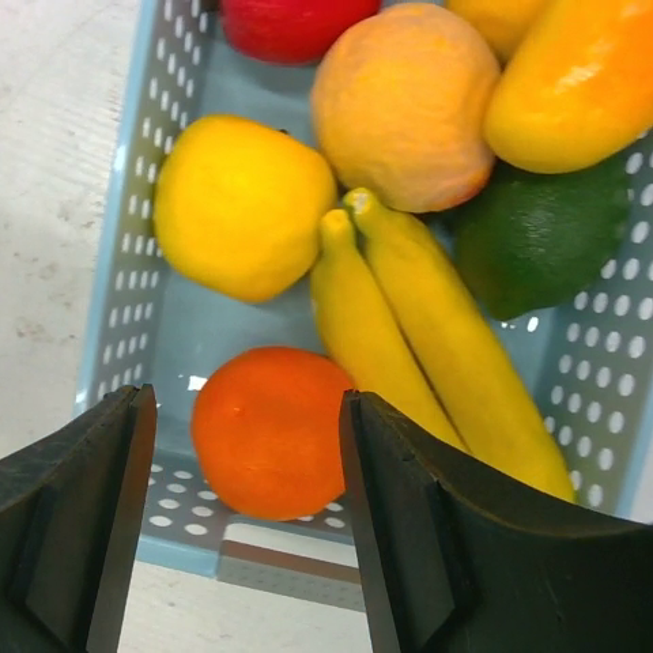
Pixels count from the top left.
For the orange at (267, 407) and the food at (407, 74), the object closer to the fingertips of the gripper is the orange.
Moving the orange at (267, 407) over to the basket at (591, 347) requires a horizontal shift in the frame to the right.
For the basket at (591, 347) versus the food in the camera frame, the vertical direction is down.
